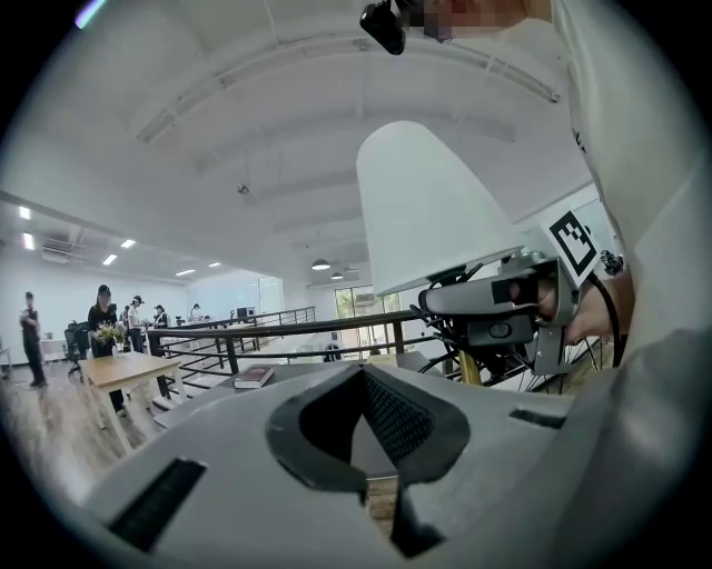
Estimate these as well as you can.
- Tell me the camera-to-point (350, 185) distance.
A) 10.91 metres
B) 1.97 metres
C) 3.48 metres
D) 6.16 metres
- C
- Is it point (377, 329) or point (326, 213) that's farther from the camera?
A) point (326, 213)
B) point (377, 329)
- B
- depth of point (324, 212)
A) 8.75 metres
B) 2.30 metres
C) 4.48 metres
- C
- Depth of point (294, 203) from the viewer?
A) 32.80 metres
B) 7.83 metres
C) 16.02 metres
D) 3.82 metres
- D
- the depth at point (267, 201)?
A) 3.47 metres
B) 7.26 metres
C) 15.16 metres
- A
